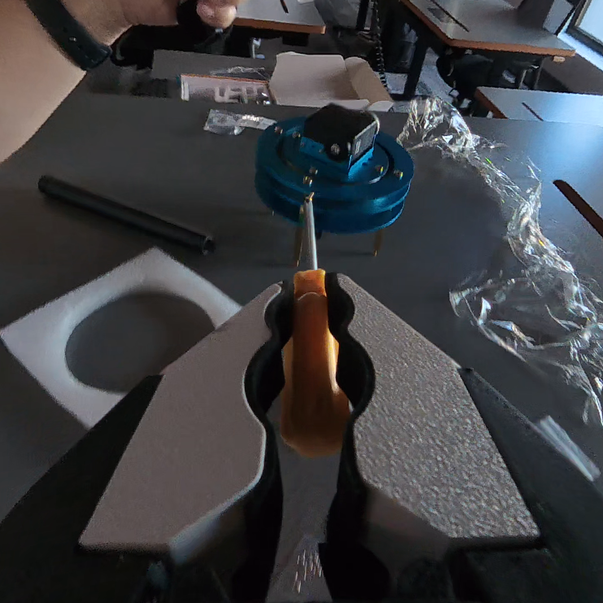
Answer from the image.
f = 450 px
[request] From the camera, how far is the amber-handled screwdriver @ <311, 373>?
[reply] 12.1 centimeters or so.
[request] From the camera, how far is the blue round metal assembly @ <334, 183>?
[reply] 32.0 centimeters or so.
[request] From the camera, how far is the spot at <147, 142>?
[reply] 47.4 centimeters or so.
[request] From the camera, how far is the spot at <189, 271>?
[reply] 33.0 centimeters or so.
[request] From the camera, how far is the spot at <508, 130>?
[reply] 60.3 centimeters or so.
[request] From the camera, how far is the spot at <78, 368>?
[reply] 28.0 centimeters or so.
